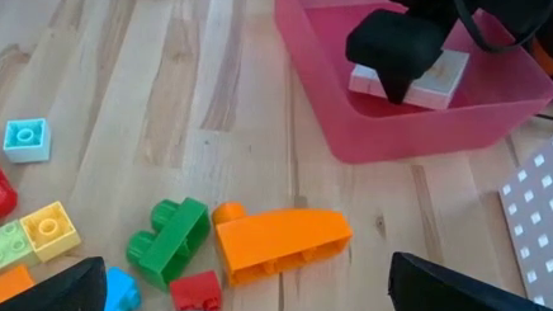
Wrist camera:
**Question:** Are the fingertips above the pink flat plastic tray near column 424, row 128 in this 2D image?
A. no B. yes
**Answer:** A

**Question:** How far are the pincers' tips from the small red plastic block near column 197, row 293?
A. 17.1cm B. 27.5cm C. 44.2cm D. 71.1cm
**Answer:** A

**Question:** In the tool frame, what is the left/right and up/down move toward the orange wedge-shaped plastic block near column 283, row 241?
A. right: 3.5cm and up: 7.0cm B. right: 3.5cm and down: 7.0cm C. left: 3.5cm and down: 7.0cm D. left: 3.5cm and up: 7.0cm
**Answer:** B

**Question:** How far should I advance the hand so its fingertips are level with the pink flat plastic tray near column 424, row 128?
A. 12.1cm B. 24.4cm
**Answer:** B

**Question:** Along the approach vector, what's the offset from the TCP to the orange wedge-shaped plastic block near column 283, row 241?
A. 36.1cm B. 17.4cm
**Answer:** B

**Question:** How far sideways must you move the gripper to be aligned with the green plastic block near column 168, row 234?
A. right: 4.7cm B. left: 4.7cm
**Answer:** B

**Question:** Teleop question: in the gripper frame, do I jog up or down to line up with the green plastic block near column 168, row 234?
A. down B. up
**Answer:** A

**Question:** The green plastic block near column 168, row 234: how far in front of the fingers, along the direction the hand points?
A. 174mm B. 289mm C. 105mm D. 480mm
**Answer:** A

